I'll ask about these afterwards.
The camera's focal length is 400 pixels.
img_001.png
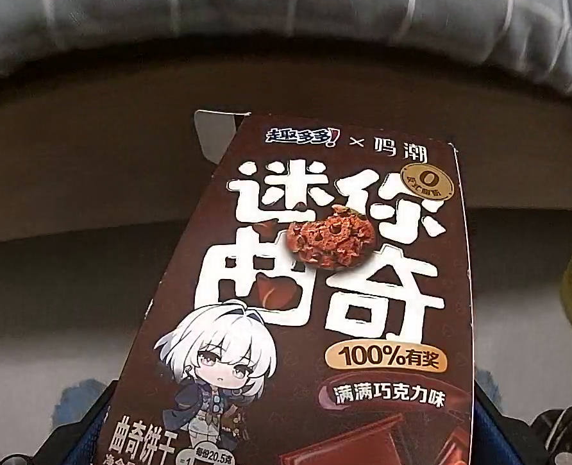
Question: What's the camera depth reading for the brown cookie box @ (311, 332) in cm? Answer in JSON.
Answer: {"estimate_cm": 9.7}

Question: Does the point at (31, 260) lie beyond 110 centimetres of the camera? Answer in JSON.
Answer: {"estimate": false}

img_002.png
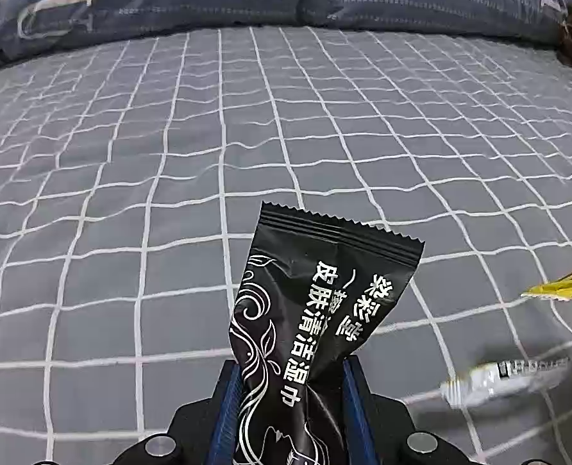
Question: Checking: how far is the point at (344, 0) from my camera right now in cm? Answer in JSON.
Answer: {"estimate_cm": 56.4}

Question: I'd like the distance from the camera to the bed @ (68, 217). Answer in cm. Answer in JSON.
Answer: {"estimate_cm": 24.3}

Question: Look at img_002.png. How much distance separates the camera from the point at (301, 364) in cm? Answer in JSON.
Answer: {"estimate_cm": 10.9}

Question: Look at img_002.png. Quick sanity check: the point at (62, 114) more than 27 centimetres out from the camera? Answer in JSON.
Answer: {"estimate": true}

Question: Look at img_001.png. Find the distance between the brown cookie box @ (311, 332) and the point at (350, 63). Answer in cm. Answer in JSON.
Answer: {"estimate_cm": 15.4}

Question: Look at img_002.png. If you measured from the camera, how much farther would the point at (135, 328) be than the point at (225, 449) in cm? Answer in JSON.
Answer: {"estimate_cm": 10.9}

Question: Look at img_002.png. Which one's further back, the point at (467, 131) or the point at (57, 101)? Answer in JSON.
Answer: {"estimate": "point at (57, 101)"}

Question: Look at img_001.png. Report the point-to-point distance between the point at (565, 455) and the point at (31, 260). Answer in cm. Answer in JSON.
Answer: {"estimate_cm": 67.2}

